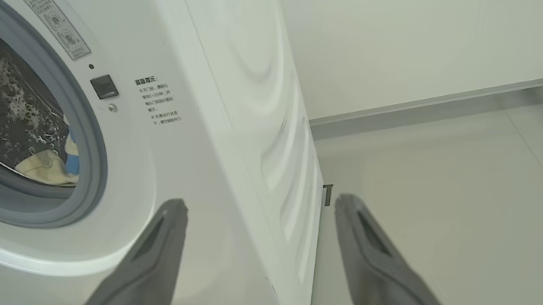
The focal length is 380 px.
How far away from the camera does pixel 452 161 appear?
0.847 metres

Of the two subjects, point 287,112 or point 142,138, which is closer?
point 142,138

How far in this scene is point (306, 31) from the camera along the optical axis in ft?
2.989

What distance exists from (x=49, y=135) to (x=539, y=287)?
779mm

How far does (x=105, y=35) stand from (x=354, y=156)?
756mm

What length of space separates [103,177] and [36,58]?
14.4cm

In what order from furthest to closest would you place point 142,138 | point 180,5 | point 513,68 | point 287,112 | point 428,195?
point 513,68 → point 428,195 → point 287,112 → point 142,138 → point 180,5

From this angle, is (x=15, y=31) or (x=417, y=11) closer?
(x=15, y=31)

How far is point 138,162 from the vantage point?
0.393 m

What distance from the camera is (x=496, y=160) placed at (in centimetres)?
81.2

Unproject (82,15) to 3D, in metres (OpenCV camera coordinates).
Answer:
(-0.152, -0.110, 0.298)

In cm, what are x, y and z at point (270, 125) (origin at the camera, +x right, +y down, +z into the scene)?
(-0.2, -3.5, 50.9)

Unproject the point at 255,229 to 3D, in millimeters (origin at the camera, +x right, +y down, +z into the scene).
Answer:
(-17, 86, 417)

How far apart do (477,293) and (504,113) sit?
55.8 centimetres

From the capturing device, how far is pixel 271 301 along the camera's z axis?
467 millimetres

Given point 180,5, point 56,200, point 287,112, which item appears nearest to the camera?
point 180,5

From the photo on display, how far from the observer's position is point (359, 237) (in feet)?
0.308

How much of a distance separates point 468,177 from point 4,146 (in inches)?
33.36

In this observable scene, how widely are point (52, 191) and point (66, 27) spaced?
292 mm

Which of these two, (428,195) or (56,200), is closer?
(56,200)

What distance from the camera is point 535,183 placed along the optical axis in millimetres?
726

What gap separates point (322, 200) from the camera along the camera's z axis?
2.619 feet

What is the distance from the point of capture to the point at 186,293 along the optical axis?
48.9 cm
